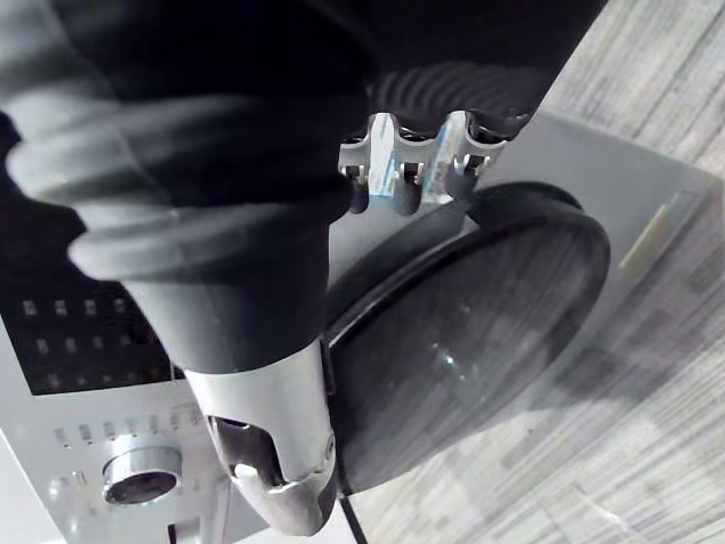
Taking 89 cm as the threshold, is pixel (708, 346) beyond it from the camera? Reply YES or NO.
NO

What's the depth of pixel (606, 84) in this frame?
approx. 56.8 cm

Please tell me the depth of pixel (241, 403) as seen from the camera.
approx. 6.3 cm

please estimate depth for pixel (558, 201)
approx. 27.3 cm

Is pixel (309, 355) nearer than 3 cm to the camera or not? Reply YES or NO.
NO

